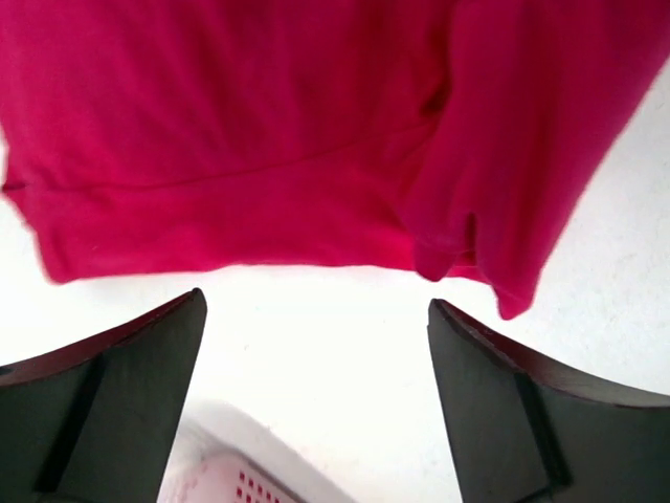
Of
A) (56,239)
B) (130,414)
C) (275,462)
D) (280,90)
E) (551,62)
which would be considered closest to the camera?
(130,414)

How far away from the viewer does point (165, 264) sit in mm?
243

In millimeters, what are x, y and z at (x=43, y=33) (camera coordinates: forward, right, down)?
(187, -134, -102)

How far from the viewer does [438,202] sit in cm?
19.1

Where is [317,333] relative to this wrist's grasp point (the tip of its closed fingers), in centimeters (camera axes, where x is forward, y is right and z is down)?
(11.8, -0.4, 3.4)

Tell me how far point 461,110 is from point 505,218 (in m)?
0.051

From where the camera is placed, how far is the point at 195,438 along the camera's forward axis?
345 millimetres

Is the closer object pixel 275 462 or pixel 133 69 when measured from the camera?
pixel 133 69

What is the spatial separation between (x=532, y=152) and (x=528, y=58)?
3.7cm

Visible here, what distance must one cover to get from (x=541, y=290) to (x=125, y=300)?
261 millimetres

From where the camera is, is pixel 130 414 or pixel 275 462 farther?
pixel 275 462

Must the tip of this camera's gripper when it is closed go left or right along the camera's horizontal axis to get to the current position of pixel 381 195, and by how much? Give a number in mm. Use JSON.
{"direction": "right", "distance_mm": 30}

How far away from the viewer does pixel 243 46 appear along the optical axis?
0.180m

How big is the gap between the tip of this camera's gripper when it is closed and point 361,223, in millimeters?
74

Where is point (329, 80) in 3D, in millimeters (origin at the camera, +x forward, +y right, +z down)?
(183, -2, -78)

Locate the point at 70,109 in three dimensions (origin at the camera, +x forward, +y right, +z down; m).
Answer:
(0.204, -0.132, -0.073)

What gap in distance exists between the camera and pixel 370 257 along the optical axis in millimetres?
226

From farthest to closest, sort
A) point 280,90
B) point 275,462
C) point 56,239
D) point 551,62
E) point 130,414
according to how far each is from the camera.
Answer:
point 275,462, point 56,239, point 280,90, point 551,62, point 130,414

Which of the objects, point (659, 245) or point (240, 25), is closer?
point (240, 25)

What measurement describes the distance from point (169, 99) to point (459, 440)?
19.0 cm

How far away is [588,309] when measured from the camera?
23.1cm

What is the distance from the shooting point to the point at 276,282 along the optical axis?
0.822 ft

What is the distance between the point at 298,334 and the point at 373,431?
106 millimetres

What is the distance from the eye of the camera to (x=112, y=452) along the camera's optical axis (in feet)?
0.290

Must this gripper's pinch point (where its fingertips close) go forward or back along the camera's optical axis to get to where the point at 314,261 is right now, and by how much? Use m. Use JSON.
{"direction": "forward", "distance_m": 0.083}

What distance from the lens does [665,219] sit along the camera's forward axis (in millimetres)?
199

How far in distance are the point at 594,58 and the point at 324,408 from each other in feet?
0.864
